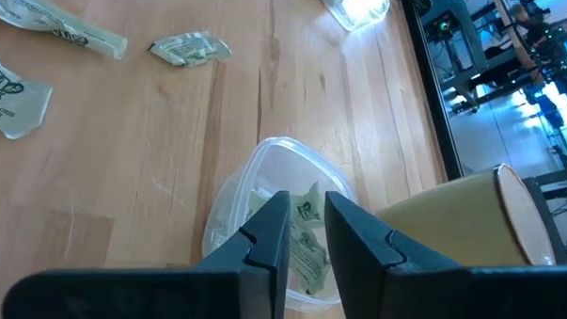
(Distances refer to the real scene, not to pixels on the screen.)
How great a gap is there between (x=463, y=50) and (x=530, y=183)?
5.335 ft

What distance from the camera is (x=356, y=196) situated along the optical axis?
30.6 cm

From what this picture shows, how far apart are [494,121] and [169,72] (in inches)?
180.06

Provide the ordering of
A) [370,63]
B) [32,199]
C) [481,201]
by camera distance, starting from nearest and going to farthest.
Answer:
1. [32,199]
2. [481,201]
3. [370,63]

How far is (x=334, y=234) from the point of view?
0.098 metres

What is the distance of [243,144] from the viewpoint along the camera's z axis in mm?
234

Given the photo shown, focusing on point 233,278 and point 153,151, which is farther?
point 153,151

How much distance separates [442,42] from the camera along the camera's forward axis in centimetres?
340.0

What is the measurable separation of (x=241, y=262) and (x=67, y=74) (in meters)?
0.169

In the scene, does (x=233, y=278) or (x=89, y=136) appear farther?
(x=89, y=136)

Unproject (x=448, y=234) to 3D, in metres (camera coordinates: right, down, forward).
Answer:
(0.134, 0.061, 0.248)

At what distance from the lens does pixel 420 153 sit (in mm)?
440

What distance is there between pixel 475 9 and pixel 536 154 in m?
1.863

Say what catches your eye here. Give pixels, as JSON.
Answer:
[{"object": "packet", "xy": [306, 223]}]

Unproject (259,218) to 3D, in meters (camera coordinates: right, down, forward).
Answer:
(-0.006, 0.016, 0.083)

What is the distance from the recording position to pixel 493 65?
2868mm

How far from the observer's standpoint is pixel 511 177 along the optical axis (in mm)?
255

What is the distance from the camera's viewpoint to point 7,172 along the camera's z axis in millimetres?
139
